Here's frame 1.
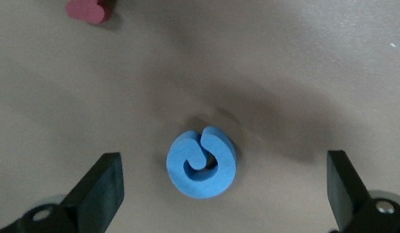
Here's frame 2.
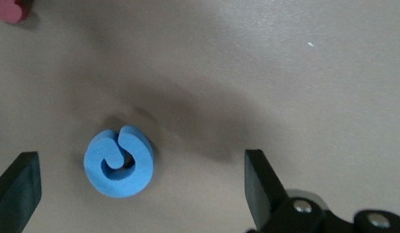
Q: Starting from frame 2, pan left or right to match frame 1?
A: left
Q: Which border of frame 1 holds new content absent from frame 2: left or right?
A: left
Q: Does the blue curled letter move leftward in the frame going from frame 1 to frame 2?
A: yes
